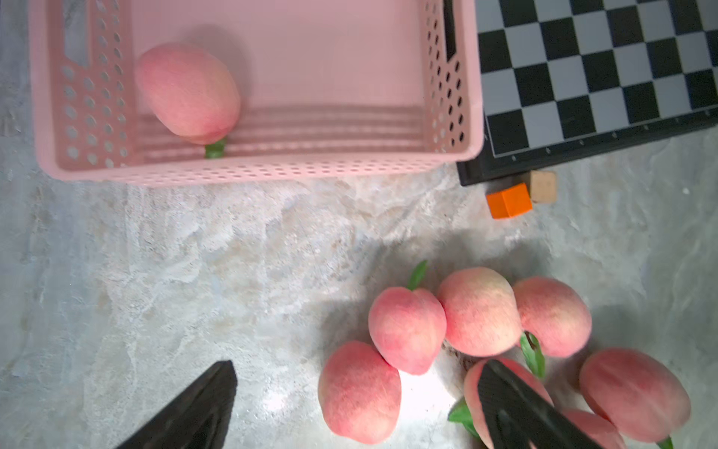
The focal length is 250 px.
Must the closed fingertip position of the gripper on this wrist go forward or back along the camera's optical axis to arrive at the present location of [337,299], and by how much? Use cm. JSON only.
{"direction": "forward", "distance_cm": 19.2}

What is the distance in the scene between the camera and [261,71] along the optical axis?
274 mm

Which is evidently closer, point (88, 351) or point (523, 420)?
point (523, 420)

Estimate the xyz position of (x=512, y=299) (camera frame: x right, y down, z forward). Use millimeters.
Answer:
(148, 61, 234)

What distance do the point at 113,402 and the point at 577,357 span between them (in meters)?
0.533

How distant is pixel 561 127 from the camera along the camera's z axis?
26.8cm

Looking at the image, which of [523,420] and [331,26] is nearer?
[523,420]

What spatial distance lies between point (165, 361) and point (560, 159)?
18.45 inches

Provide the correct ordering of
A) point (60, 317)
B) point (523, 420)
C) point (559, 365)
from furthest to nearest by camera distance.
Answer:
1. point (559, 365)
2. point (60, 317)
3. point (523, 420)

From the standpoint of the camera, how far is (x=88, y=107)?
0.205 metres

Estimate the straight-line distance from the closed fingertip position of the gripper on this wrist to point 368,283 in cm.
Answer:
19.5

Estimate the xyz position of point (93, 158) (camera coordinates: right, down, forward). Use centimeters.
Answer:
(-21.8, -5.5, 21.0)

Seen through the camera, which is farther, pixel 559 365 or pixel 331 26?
pixel 559 365

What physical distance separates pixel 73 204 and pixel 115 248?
0.060 metres

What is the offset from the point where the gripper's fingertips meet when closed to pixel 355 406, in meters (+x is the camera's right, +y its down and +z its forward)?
(0.002, 0.092, 0.120)

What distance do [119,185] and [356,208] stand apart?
25.6cm

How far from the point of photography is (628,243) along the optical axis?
0.313 m

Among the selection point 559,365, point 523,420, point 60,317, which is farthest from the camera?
point 559,365

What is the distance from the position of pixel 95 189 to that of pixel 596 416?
0.578 meters

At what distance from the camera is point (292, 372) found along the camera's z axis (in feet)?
0.926

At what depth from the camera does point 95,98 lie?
211mm

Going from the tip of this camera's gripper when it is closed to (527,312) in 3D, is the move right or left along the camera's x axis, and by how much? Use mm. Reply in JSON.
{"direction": "right", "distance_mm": 170}

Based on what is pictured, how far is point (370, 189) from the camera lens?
29.4 cm

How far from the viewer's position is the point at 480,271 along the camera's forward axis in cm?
24.9

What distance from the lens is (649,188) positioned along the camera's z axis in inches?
12.51

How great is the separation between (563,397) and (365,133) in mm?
381

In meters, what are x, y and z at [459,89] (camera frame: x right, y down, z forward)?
(0.096, -0.120, 0.230)
